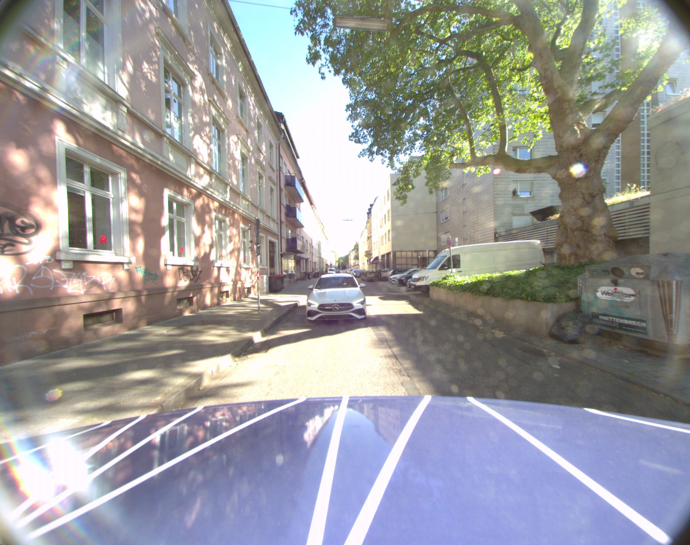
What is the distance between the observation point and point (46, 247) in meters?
4.00

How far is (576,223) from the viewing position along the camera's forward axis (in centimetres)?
809

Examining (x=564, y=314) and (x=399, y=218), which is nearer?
(x=564, y=314)

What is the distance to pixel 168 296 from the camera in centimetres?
664

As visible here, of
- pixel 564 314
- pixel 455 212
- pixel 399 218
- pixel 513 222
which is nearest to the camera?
pixel 564 314

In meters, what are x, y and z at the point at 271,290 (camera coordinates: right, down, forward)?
(-4.66, 0.94, 15.01)

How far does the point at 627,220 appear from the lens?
35.3 feet

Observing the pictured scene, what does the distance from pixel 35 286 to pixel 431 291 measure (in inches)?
472

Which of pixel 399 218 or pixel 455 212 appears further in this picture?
pixel 399 218

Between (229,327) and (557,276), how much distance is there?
9996 mm

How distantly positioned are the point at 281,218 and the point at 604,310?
18517 mm

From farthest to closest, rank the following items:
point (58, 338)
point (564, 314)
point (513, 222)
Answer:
point (513, 222) > point (564, 314) > point (58, 338)

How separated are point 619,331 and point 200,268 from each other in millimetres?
10719

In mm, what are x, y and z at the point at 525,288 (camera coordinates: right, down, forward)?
(4834, 364, 6530)

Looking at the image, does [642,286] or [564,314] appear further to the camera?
[564,314]

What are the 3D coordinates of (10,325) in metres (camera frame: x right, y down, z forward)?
(-4.88, 0.73, 3.52)

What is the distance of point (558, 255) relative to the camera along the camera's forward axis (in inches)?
345

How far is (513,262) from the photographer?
12394mm

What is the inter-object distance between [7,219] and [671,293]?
978cm

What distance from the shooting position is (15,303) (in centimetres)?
360

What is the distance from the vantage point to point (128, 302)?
5.41 metres

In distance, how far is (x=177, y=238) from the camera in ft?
25.4

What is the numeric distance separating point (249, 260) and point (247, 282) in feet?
4.11
